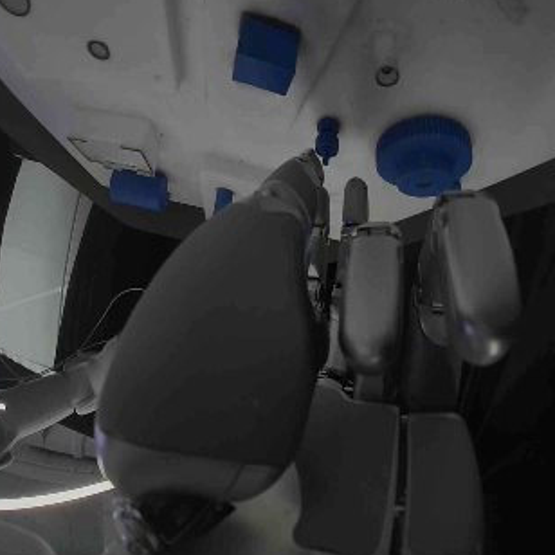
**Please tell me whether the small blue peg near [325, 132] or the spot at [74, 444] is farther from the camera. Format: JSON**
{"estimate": "spot at [74, 444]"}

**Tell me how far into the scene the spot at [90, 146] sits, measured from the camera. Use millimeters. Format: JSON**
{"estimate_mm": 141}

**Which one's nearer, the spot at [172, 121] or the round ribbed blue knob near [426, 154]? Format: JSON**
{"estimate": "round ribbed blue knob near [426, 154]"}

